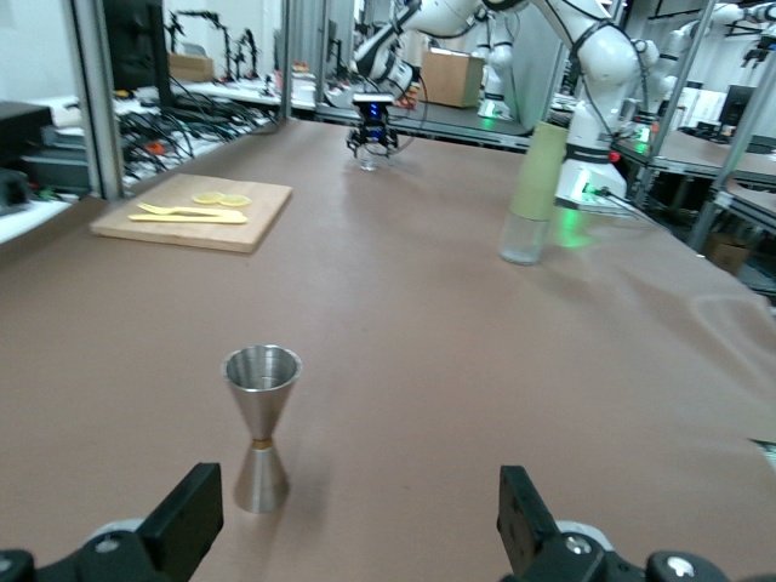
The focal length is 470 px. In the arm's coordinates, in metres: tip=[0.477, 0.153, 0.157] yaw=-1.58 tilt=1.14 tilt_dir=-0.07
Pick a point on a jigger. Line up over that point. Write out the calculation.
Jigger: at (260, 372)
Where the gripper would land: below the image
Offset right in the image ≈ -0.070 m
Offset up in the image ≈ 0.136 m
Image right, in the arm's axes = (cos(yaw), sin(yaw)) = (cos(-1.58), sin(-1.58)) = (-0.009, -1.000)
Image up, in the arm's axes = (-sin(yaw), cos(yaw)) = (1.000, -0.009)
Move = offset right × image right + offset up × image up = -0.070 × (-0.009, -1.000) + 0.136 × (1.000, -0.009) = (0.137, 0.069) m
New position = tip + move = (0.477, 0.153) + (0.137, 0.069) = (0.614, 0.222) m
Length of the move = √(0.137² + 0.069²) = 0.153 m
Already lined up (within 0.02 m)? 0.153 ≥ 0.02, so no
